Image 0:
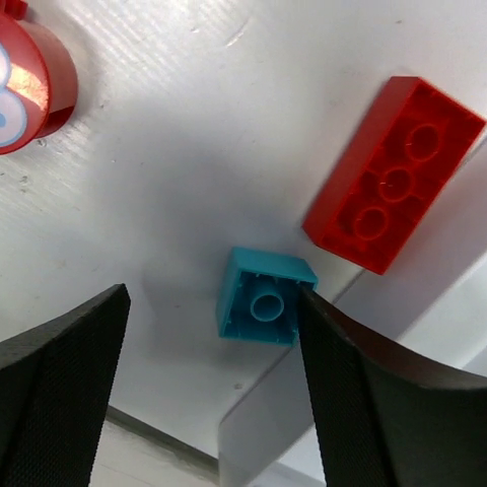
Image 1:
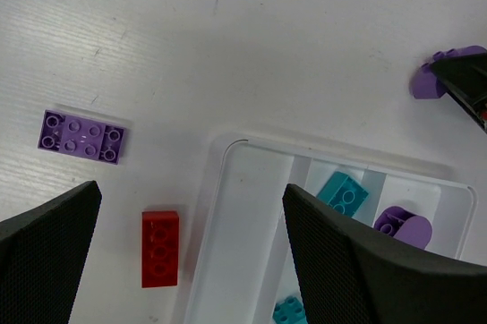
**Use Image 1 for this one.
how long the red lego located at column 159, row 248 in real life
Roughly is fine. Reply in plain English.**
Estimated 3 inches.

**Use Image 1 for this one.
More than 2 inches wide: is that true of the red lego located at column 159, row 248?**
No

